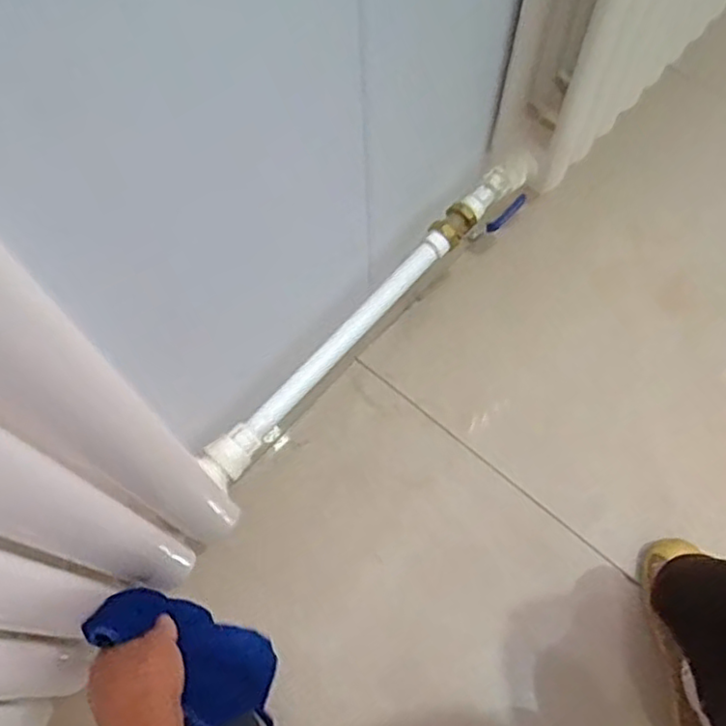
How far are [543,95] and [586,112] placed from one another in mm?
93

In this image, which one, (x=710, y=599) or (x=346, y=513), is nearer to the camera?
(x=710, y=599)

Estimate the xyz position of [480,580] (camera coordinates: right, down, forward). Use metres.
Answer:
(0.141, 0.261, 0.799)

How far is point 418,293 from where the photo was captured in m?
0.951

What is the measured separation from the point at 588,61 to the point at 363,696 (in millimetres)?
725

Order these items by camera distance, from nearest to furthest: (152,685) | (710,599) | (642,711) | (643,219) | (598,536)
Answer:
1. (152,685)
2. (710,599)
3. (642,711)
4. (598,536)
5. (643,219)

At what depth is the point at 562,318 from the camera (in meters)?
0.945

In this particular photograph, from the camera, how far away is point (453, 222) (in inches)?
29.17

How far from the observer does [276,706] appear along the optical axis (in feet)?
2.460

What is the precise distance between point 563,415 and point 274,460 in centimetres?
38.6

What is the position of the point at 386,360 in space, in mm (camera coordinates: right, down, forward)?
(33, -3, 915)

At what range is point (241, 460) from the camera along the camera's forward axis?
0.642m

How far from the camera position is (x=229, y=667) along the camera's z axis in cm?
54.3

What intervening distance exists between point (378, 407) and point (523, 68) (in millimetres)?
442

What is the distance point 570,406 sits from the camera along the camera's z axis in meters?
0.894

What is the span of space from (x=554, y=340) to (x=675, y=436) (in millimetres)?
199

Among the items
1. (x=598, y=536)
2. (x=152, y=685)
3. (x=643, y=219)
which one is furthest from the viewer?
(x=643, y=219)

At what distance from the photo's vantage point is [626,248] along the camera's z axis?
3.271 feet

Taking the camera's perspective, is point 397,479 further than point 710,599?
Yes

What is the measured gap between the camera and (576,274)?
970 millimetres

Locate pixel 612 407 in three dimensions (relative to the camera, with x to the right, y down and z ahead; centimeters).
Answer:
(33.2, 6.0, 88.5)

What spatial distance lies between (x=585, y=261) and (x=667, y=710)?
588mm

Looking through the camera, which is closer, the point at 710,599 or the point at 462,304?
the point at 710,599
